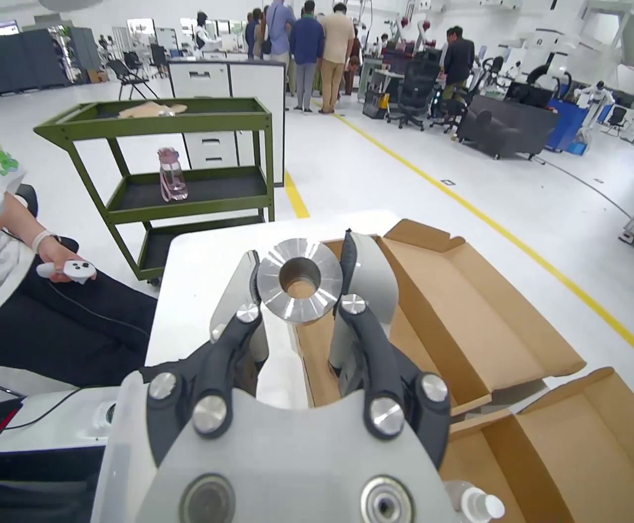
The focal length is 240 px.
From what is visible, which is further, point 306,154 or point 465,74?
point 465,74

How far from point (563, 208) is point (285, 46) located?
3.833 meters

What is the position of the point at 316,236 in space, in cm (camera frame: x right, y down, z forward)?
(1.8, -4.0, 58.6)

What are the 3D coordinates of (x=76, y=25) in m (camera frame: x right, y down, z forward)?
(-4.443, -4.372, 3.928)

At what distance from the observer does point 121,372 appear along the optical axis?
594 millimetres

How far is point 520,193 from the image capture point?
7.230ft

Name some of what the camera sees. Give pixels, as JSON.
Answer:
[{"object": "silver metal ring", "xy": [299, 284]}]

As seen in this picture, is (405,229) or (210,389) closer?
(210,389)

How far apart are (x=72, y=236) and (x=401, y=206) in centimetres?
231.8

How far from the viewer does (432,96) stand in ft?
12.011

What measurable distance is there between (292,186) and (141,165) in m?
1.459

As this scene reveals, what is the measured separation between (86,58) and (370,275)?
705.8 centimetres

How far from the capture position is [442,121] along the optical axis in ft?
12.464

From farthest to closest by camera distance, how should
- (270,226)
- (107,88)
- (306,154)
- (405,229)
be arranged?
(107,88)
(306,154)
(270,226)
(405,229)

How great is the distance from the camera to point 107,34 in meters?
4.194

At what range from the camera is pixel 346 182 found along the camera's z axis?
2153mm

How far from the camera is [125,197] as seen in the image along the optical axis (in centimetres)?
101.2

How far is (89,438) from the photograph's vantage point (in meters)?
0.458
